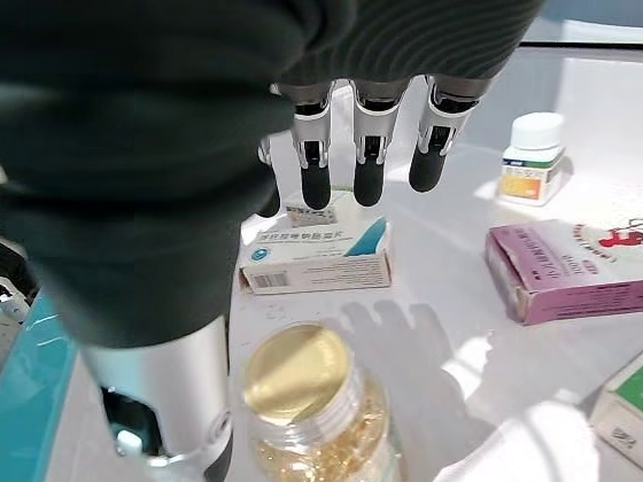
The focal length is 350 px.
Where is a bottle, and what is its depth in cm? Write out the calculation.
Position in the image: (532, 160)
Edges: (527, 203), (540, 112)
Size in pixels = sqrt((540 - 527)^2 + (203 - 112)^2) = 92 px
True size: about 7.8 cm
Depth = focal length * true size / size in pixels = 350 * 7.8 / 92 = 29.7 cm
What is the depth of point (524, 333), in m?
0.221
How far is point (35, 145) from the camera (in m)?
0.042
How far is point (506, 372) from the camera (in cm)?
20.4
